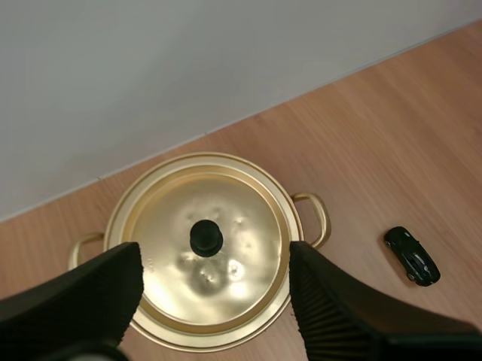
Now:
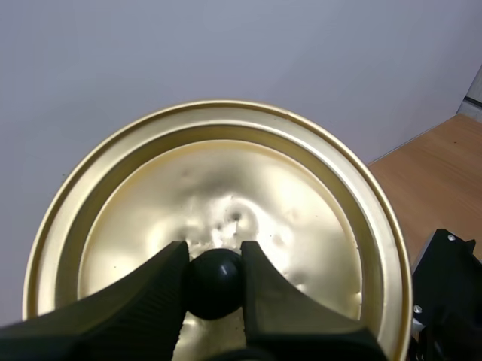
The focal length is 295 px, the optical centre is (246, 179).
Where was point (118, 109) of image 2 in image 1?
out of view
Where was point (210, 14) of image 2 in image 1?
out of view
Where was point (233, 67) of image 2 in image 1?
out of view
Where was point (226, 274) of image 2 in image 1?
moved
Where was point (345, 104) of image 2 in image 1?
out of view
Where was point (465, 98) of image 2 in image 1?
out of view
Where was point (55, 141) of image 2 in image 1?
out of view
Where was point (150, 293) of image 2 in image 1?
on the gripper
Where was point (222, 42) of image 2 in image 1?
out of view
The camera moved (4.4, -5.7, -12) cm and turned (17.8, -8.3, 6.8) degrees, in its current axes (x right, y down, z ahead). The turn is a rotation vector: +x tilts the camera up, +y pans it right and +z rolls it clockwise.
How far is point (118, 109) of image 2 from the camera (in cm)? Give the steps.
In image 1: out of view, so can't triangulate
Depth ≈ 24.7 cm
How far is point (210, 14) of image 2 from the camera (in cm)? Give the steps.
In image 1: out of view, so can't triangulate
Depth ≈ 23.8 cm
